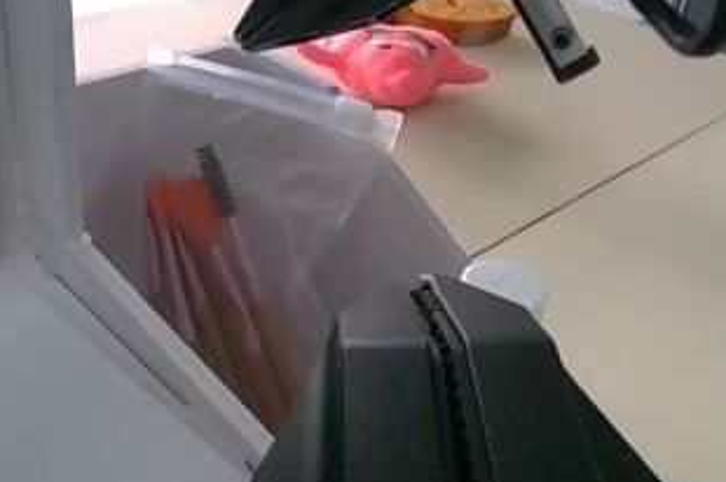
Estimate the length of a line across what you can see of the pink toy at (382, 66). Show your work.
Real span ≈ 10.3 cm
Opposite edges: (324, 66), (478, 66)
Span in pixels = 478 − 324 = 154 px
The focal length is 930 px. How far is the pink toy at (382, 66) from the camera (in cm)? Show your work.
Depth = focal length × real span ÷ span in pixels = 930 × 10.3 ÷ 154 = 62.2 cm
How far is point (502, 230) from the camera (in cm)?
49.6
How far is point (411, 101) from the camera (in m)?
0.59
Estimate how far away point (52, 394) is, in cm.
19.1
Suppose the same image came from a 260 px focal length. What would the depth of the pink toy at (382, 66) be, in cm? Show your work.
Depth = focal length × real span ÷ span in pixels = 260 × 10.3 ÷ 154 = 17.4 cm
